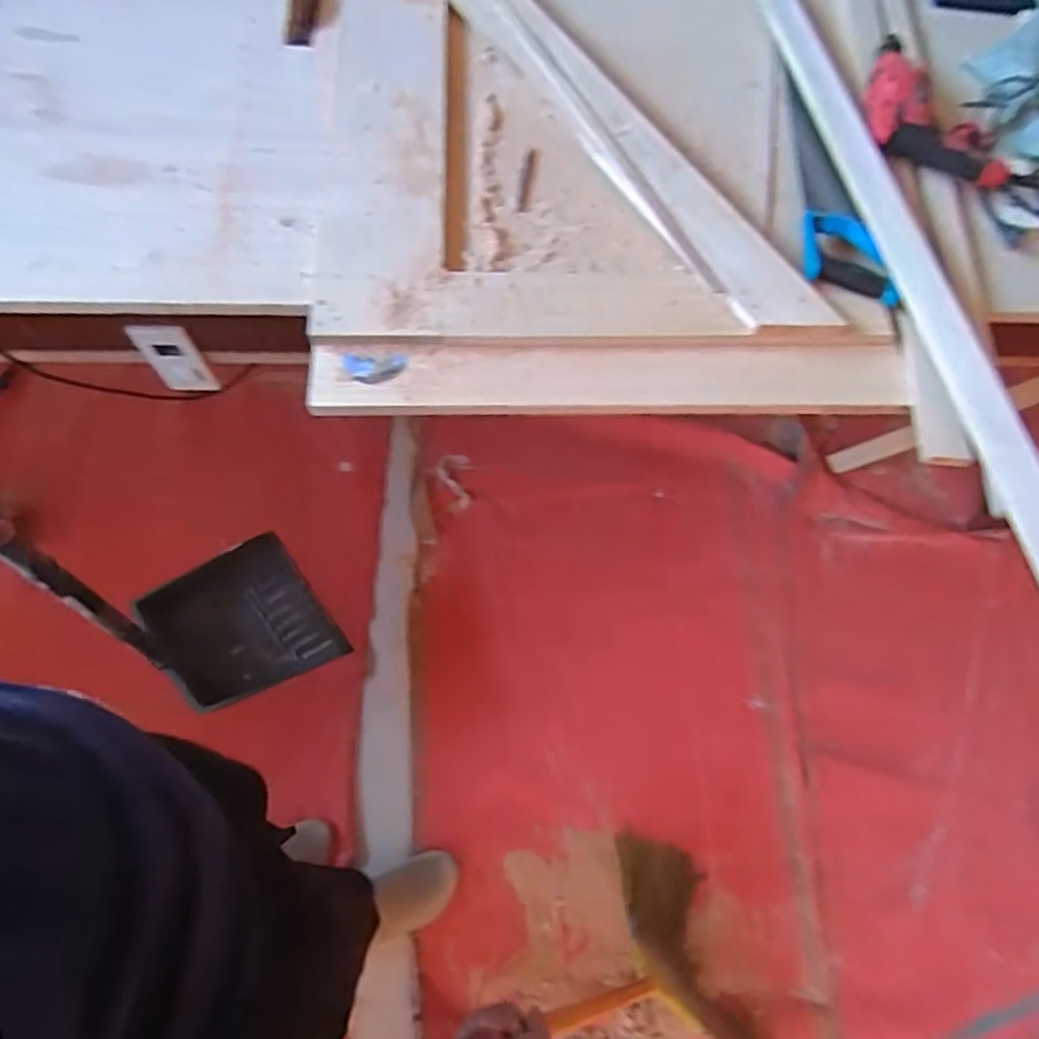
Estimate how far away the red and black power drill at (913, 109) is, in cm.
97.5
